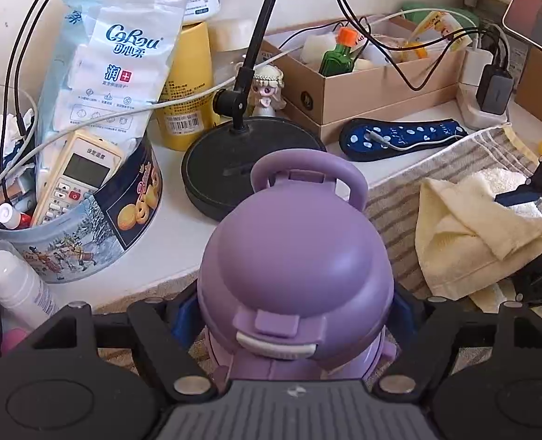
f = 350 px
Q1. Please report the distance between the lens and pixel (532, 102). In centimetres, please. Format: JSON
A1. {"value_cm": 45.9}

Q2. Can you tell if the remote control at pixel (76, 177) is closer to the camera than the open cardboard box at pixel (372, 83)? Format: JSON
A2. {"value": true}

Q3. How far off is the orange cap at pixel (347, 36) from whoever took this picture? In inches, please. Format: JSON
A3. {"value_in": 13.5}

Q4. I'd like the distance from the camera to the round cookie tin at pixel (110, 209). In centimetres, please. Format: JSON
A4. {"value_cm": 29.4}

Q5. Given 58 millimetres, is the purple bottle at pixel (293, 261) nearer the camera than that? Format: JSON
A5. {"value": false}

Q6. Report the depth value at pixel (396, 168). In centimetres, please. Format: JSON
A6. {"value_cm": 39.3}

